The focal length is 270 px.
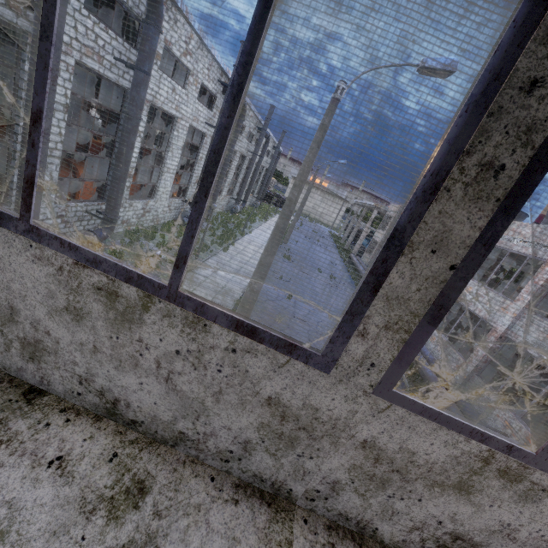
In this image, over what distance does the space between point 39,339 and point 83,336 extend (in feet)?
0.83

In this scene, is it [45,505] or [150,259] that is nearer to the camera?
[45,505]

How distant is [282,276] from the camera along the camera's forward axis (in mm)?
20062

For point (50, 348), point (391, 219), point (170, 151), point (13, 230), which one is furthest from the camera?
point (391, 219)

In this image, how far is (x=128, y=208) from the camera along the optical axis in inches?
607

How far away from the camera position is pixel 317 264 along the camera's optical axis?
28297 millimetres

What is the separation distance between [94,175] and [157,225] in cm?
454

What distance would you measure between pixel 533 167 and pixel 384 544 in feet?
6.21

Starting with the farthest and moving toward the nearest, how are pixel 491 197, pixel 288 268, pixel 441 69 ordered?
pixel 288 268 > pixel 441 69 > pixel 491 197

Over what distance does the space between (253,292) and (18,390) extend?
7.59 metres

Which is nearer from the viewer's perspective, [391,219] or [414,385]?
[414,385]

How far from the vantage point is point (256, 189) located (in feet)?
157

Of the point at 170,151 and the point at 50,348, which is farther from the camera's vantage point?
the point at 170,151

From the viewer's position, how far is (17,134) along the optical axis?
8.48 meters

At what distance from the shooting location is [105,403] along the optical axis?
144 centimetres

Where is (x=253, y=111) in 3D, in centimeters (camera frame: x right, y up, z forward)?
(-205, 1651, 2788)

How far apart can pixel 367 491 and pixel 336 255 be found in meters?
37.3

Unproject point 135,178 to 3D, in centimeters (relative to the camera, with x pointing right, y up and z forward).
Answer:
(-994, 686, 1969)

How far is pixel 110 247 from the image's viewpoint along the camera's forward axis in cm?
1272

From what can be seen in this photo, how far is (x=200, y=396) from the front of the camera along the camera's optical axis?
1340 millimetres

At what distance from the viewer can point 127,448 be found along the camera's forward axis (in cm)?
138

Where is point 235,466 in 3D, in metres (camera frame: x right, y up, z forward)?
(-0.20, -1.01, 1.44)

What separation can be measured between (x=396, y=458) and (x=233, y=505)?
2.68ft
